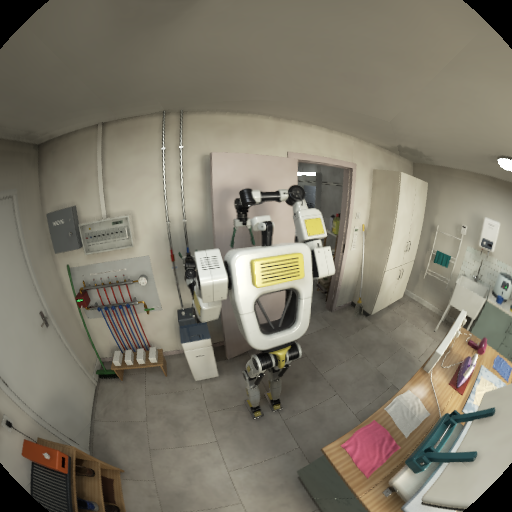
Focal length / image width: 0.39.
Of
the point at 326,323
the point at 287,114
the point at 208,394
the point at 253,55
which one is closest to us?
the point at 253,55

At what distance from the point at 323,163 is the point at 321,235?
126.7 cm

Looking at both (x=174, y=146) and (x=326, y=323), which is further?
(x=326, y=323)

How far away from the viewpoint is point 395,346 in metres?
1.94

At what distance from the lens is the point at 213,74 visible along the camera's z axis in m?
0.71

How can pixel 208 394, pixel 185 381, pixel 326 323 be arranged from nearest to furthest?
1. pixel 208 394
2. pixel 185 381
3. pixel 326 323

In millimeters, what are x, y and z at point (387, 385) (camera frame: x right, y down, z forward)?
(1394, 1373, 1457)

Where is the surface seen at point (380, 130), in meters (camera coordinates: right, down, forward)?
(1.214, -1.224, 1.392)

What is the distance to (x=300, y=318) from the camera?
94.9 centimetres

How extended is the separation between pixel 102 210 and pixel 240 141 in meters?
1.28

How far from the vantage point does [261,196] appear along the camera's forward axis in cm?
103.5

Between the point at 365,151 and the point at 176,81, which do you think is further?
the point at 365,151

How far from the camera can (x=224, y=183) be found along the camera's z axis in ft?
4.45

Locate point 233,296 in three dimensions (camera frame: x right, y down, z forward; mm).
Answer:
(-98, 177, 849)

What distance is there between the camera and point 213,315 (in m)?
0.95

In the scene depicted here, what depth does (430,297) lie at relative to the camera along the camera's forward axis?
2.50 meters

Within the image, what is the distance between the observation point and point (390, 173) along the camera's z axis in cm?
187.9

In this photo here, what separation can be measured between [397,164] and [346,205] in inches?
52.86

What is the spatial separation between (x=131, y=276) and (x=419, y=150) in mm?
3497

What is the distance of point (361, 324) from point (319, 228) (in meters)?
2.14

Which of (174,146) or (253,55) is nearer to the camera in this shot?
(253,55)

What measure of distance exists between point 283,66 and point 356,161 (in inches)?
68.16

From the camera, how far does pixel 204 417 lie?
51.42 inches
